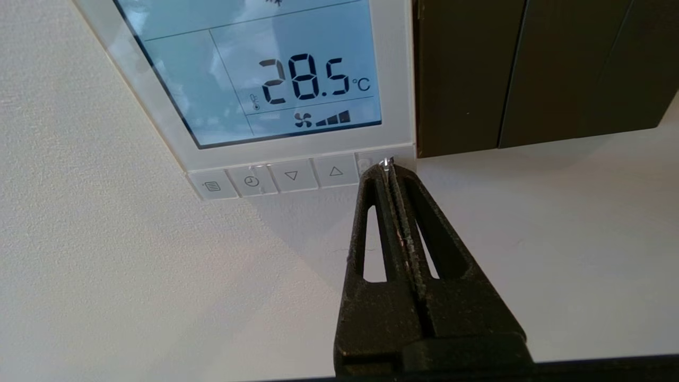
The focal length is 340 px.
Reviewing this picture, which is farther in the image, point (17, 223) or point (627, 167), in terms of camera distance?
point (17, 223)

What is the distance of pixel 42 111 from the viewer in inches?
5.08

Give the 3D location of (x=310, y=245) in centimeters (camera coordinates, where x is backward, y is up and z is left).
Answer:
(-17.4, -2.6, 1.7)

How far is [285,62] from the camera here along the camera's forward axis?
0.097 meters

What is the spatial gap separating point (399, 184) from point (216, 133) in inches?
2.48

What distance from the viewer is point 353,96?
0.344 feet

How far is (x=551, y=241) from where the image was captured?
166mm

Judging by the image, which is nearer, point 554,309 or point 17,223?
point 17,223

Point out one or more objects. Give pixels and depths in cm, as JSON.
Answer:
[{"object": "buttons", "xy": [297, 175], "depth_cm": 12.7}]

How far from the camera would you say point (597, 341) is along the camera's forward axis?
0.724ft

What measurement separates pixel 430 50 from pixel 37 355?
0.321 meters

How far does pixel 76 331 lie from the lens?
8.69 inches

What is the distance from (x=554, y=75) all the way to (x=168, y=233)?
17.7 centimetres

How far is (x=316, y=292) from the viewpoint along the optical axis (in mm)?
198

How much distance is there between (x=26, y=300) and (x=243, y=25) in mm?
223

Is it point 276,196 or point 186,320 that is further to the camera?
point 186,320

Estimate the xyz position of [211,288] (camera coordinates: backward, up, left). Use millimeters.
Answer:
(-198, -55, 76)

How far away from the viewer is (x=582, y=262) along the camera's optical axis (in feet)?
0.571
